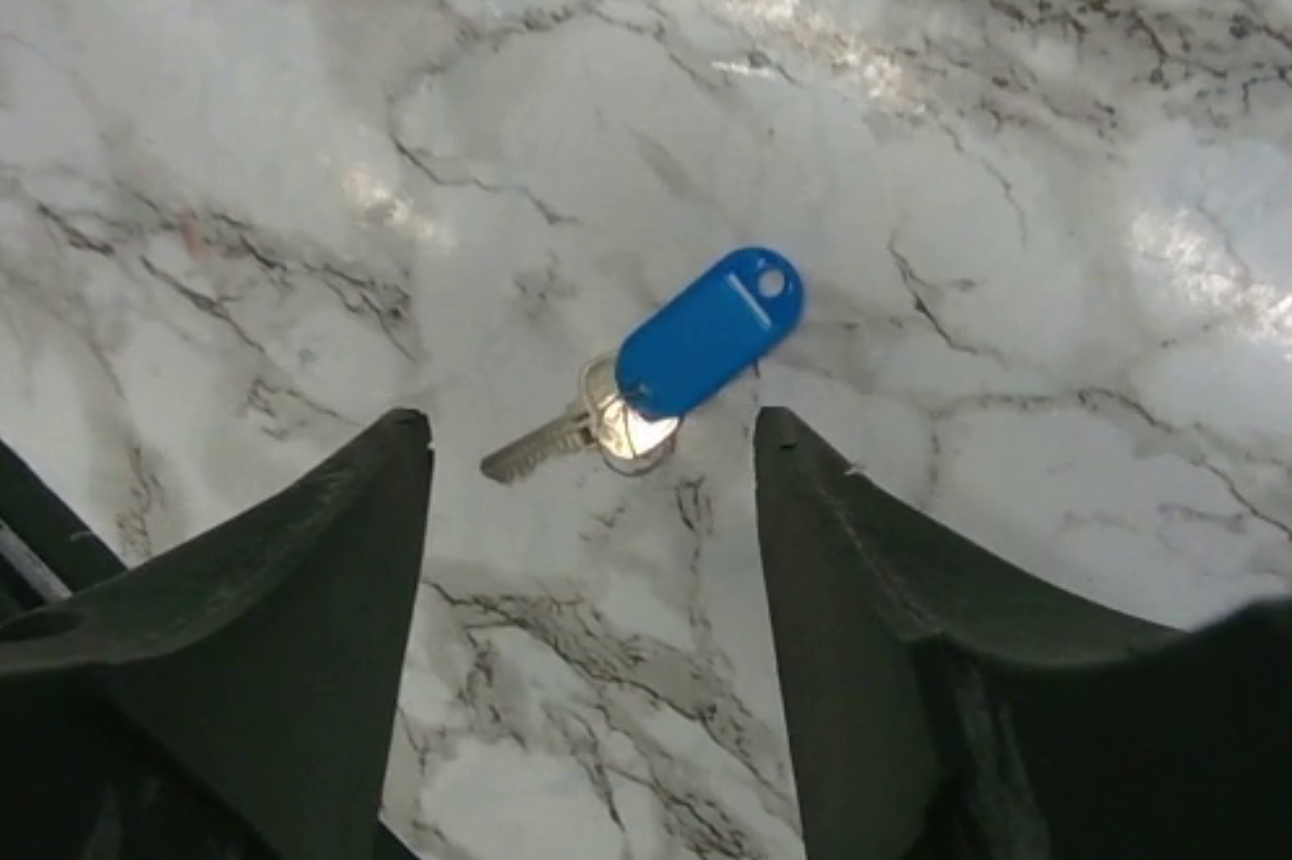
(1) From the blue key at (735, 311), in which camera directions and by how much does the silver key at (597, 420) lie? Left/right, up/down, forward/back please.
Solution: 3.1 cm left / 2.6 cm down / 1.5 cm forward
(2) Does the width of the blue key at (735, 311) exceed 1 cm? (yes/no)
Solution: Yes
